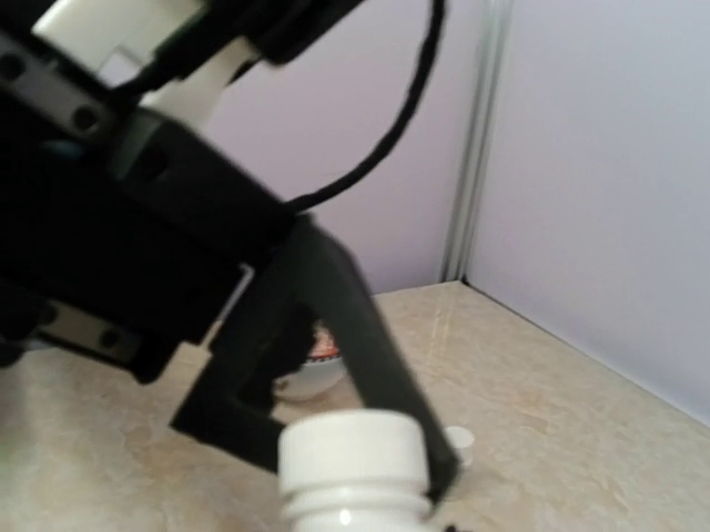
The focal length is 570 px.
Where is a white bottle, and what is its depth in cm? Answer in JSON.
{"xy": [353, 473], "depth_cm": 8.3}
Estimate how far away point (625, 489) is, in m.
0.491
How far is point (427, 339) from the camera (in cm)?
73.4
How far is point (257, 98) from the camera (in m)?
0.679
